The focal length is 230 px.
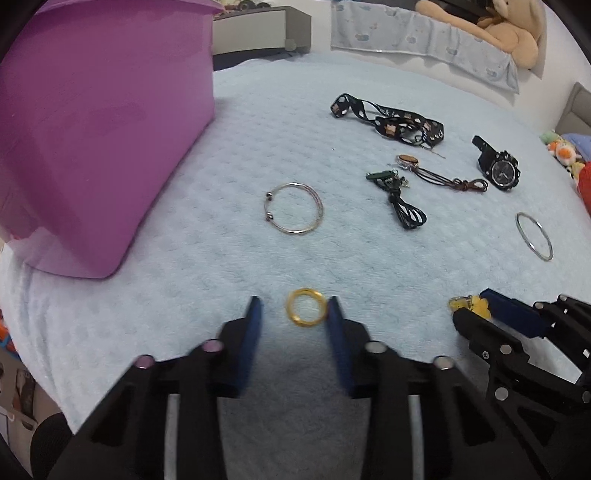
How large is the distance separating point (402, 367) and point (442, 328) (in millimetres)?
67

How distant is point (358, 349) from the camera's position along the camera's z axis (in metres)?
0.08

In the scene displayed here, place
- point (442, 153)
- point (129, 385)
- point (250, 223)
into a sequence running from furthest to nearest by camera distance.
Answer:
point (442, 153)
point (250, 223)
point (129, 385)

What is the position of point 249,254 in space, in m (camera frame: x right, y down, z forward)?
(-0.029, 0.009, 0.142)

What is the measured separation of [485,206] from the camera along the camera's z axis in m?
0.18

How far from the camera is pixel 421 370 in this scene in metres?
0.07

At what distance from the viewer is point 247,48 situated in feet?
2.35

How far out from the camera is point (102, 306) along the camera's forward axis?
11.2cm

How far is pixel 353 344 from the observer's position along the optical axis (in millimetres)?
82

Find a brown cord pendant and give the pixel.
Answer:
(407, 160)

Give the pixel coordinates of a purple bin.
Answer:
(86,136)

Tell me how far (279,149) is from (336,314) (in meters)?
0.18

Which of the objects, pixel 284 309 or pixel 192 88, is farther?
pixel 192 88

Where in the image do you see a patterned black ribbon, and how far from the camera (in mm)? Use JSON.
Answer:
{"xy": [389, 119], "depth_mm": 250}

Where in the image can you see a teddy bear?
(494, 27)

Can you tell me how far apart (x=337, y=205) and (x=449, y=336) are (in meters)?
0.12

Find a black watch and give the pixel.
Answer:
(499, 168)

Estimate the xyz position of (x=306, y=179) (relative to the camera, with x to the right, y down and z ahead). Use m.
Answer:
(0.009, -0.051, 0.191)

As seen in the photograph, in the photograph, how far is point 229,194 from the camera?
179 millimetres

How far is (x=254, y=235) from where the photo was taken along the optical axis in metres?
0.15

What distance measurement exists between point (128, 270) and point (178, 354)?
0.08 metres

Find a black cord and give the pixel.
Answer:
(401, 204)

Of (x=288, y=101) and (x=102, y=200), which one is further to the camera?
(x=288, y=101)
